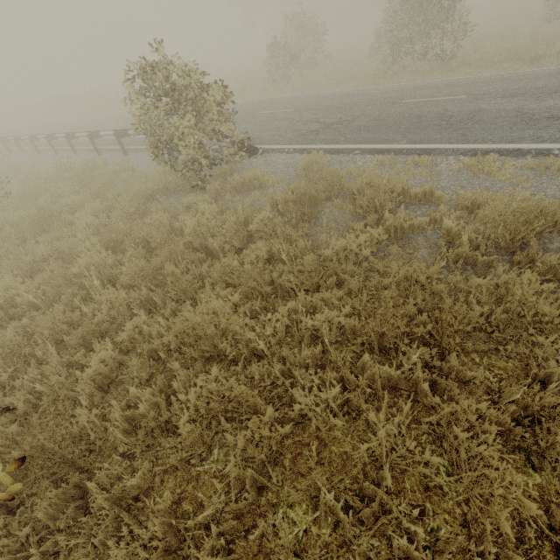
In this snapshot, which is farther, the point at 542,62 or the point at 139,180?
the point at 542,62

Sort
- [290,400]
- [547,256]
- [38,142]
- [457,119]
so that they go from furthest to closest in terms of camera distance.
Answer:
[38,142] > [457,119] > [547,256] > [290,400]

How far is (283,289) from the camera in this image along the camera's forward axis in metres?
4.10

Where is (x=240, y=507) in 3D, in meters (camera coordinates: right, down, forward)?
(-0.31, 1.77, 2.18)

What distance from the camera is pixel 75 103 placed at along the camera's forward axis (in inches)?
1121

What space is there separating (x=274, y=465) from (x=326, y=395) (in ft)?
2.59

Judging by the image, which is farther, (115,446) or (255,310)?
(255,310)

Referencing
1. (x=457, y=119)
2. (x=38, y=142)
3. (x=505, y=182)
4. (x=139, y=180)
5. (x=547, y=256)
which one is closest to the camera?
(x=547, y=256)

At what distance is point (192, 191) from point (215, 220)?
8.68ft

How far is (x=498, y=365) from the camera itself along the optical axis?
2791mm

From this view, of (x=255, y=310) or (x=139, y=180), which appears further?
(x=139, y=180)

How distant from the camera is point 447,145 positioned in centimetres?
611

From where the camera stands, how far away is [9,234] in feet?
23.6

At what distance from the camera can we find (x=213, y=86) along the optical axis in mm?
6930

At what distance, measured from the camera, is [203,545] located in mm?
2020

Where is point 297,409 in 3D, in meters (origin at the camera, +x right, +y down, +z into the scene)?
(0.14, 1.09, 2.36)

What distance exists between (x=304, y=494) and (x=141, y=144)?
531 inches

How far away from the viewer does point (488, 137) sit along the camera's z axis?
597cm

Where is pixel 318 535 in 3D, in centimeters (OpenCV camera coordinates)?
(29, 192, 210)

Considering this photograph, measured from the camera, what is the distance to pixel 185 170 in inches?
258

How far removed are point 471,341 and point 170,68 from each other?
7290 millimetres
